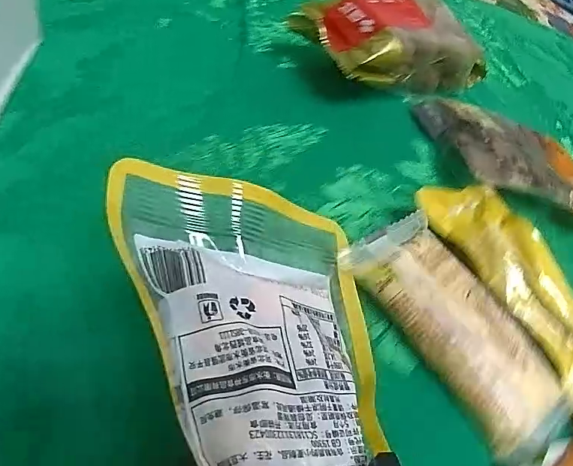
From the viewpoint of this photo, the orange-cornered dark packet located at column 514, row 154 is 223 millimetres away.
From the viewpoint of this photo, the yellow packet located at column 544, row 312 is 157 millimetres away.
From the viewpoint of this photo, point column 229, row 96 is 235 millimetres away.
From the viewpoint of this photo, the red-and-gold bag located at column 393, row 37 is 225 millimetres away.
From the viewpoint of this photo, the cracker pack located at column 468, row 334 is 148 millimetres away.
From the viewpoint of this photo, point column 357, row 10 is 231 millimetres away.
